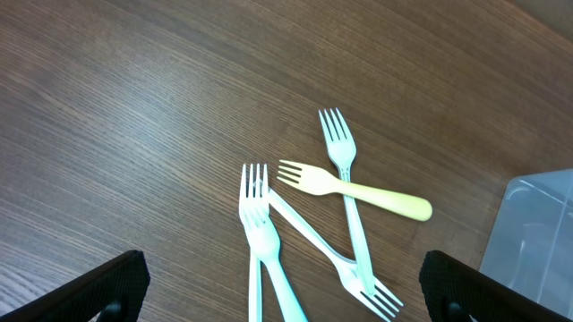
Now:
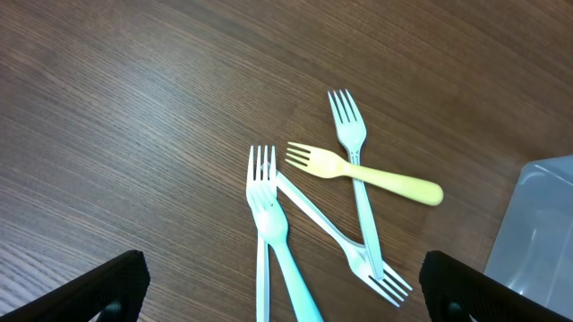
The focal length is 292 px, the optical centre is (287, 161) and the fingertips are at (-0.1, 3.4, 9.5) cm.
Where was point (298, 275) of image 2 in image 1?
[290, 292]
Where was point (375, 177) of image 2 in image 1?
[365, 194]
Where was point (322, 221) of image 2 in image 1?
[314, 237]
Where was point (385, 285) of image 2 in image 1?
[376, 301]
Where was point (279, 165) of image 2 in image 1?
[271, 183]
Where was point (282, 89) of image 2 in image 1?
[274, 109]
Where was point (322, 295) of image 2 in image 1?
[314, 312]
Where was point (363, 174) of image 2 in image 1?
[354, 191]
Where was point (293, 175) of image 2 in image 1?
[285, 192]
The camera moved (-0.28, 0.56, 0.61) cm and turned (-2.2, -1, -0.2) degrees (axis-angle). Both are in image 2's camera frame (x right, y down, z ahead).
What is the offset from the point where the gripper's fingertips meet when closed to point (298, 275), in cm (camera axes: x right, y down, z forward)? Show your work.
Same point in image 1: (290, 292)
Lens distortion: small
Corrected for the turn = (290, 292) rotated by (2.2, 1, 0.2) degrees = (295, 279)
Disparity in y = 279 - 275 = 4 px, too small to triangulate
Depth: about 25.1 cm
Right of the camera = (x - centre x) * depth / focal length = (298 - 287) * 25.1 / 292 = 0.9 cm
Down from the camera = (y - centre y) * depth / focal length = (275 - 161) * 25.1 / 292 = 9.8 cm
From the fingertips = (right, down, depth) - fingertips = (0.9, 9.8, 25.1) - (-0.1, 3.4, 9.5) = (1.0, 6.4, 15.6) cm
Is that point where the fingertips would close? no
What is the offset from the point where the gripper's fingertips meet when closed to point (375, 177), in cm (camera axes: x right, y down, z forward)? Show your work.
Same point in image 1: (365, 194)
Lens distortion: small
Corrected for the turn = (365, 194) rotated by (2.2, 1, 0.2) degrees = (370, 183)
Disparity in y = 183 - 177 = 6 px, too small to triangulate
Depth: about 26.5 cm
Right of the camera = (x - centre x) * depth / focal length = (375 - 287) * 26.5 / 292 = 8.0 cm
Down from the camera = (y - centre y) * depth / focal length = (177 - 161) * 26.5 / 292 = 1.5 cm
From the fingertips = (right, down, depth) - fingertips = (8.0, 1.5, 26.5) - (-0.1, 3.4, 9.5) = (8.1, -1.9, 17.0) cm
Is that point where the fingertips would close? no
